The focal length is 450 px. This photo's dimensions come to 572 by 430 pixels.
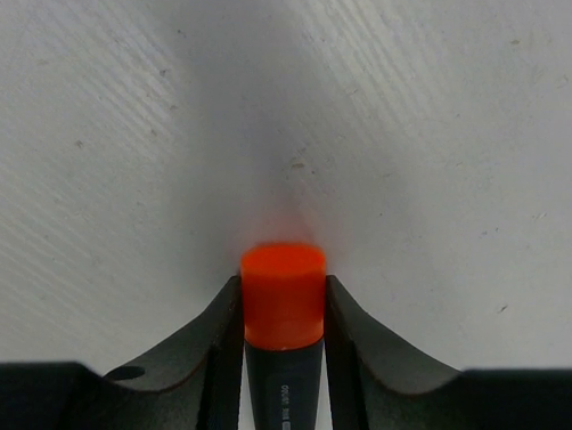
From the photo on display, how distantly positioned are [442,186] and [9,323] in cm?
14.8

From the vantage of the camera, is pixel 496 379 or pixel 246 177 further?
pixel 246 177

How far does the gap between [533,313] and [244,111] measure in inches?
5.29

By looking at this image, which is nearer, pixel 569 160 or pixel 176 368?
pixel 176 368

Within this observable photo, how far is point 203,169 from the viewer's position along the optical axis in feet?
0.412

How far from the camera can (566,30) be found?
11.3 centimetres

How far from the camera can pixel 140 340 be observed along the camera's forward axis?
0.522ft

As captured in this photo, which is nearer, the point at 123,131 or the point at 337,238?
the point at 123,131

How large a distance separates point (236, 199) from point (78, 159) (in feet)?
0.145

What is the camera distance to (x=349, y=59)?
0.113 meters

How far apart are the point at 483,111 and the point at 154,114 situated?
0.089m

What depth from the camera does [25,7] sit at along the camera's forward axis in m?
0.100

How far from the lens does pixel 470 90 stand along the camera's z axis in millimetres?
120

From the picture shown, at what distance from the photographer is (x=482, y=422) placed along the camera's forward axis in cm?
3.3

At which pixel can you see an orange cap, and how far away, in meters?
[283,300], 0.132 meters

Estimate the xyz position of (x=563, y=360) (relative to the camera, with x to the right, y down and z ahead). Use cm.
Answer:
(11.9, 6.2, 18.8)

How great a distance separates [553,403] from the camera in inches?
1.26

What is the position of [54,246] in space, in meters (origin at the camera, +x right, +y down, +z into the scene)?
(-0.070, 0.010, 0.135)
